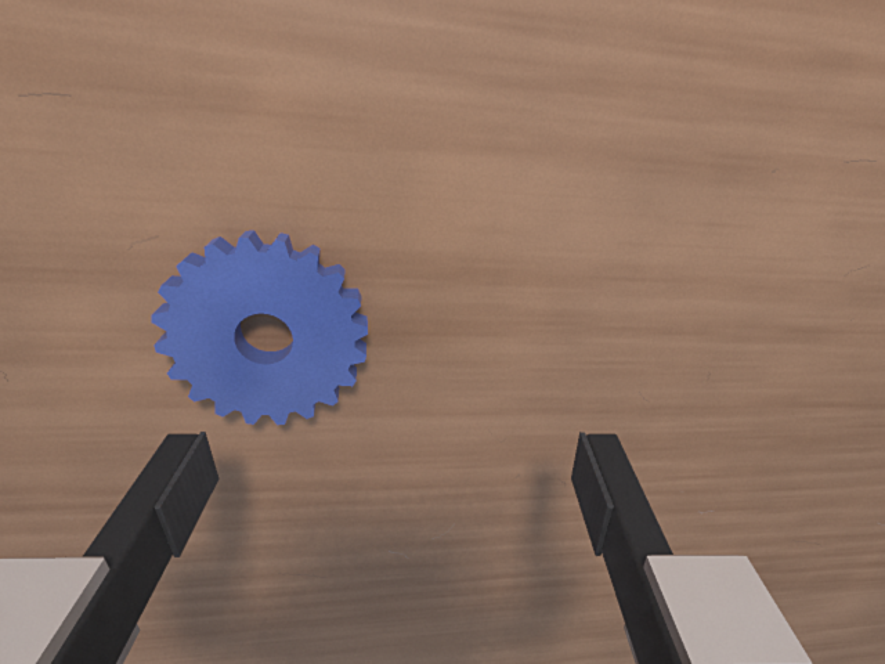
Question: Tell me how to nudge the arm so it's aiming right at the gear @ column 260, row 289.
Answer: 3.6 centimeters to the left and 3.4 centimeters up

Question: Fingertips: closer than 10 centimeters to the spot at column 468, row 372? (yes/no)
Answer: yes

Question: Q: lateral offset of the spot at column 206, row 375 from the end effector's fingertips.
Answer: 5.5 centimeters to the left

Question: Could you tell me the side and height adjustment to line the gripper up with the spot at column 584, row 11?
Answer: 4.8 centimeters to the right and 9.9 centimeters up

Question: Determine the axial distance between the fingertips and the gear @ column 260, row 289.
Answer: 2.7 centimeters

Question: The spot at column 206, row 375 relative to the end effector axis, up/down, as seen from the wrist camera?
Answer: 1.0 centimeters up

